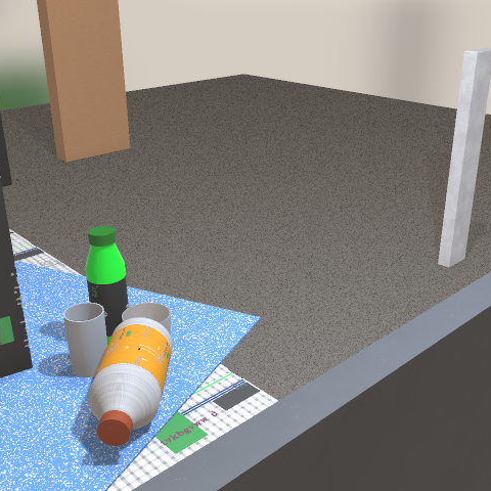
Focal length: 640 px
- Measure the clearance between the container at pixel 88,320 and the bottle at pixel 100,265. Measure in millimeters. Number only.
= 21
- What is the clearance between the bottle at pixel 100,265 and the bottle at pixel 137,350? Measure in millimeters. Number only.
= 49
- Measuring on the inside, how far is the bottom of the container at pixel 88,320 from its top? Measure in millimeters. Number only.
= 68
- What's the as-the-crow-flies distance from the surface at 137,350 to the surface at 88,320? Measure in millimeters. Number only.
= 79
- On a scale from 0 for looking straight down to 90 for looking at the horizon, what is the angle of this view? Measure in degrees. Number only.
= 66
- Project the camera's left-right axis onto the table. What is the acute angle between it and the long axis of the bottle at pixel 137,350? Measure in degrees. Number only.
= 88
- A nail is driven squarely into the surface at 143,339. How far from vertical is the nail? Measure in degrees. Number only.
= 19
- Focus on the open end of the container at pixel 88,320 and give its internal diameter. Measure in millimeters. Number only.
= 41
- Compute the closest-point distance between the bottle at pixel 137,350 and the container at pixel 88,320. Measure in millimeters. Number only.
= 7
